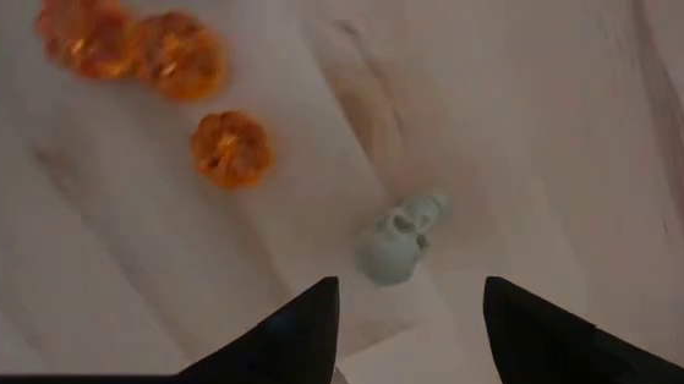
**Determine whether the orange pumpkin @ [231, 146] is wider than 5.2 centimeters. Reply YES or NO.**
NO.

